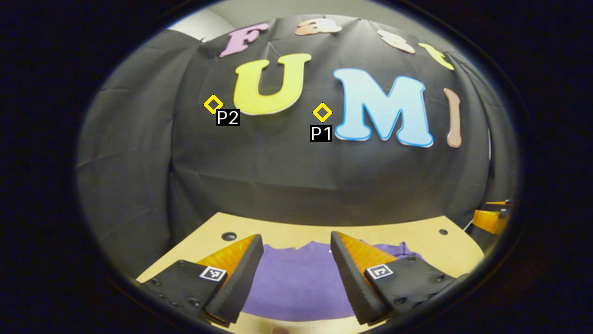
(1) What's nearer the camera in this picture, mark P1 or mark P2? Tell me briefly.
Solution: Of mark P1 and mark P2, the camera is closer to mark P1.
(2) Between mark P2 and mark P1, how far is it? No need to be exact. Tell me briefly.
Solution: The distance from mark P1 to mark P2 is 50 centimetres.
